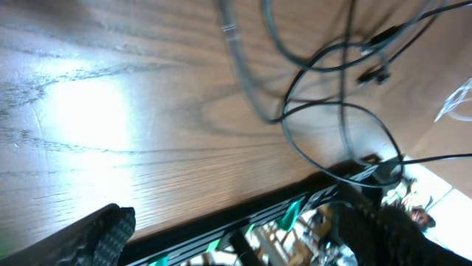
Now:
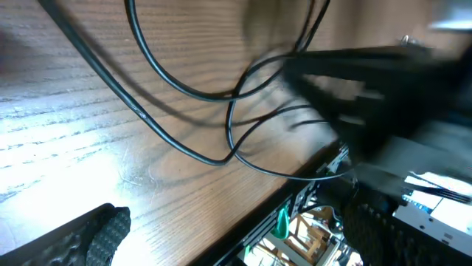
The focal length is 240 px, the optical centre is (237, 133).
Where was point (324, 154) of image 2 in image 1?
[349, 167]
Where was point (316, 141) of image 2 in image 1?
[349, 149]
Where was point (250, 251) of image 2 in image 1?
[252, 230]
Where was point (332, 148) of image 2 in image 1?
[358, 165]
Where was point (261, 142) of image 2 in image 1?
[302, 126]
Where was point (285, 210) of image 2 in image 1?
[297, 204]
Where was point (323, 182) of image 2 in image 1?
[340, 192]
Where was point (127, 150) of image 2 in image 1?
[195, 78]
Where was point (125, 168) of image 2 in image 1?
[186, 95]
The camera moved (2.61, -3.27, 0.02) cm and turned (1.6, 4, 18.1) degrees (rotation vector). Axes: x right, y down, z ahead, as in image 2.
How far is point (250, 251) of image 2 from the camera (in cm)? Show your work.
In image 1: (252, 230)
Lens distortion: small
With the camera's turn undone = (252, 230) rotated by (-1.6, -4, -18.1) degrees = (266, 230)
Shift in y = 230 - 251 = -21 px
Pixels from centre = 230 - 133 = 97 px
Depth = (focal length * move down - pixels from centre * move ahead) / shift = (240 * (-3.27) - 97 * 0.02) / (-21) = (-784.8 - 1.94) / (-21) = -786.74 / (-21) = 37.5 cm
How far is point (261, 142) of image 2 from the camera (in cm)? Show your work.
In image 1: (302, 126)
Lens distortion: small
With the camera's turn undone = (302, 126) rotated by (-1.6, -4, -18.1) degrees = (280, 116)
Shift in y = 116 - 142 = -26 px
Pixels from centre = 116 - 133 = -17 px
Depth = (focal length * move down - pixels from centre * move ahead) / shift = (240 * (-3.27) - (-17) * 0.02) / (-26) = (-784.8 - (-0.34)) / (-26) = -784.46 / (-26) = 30.2 cm
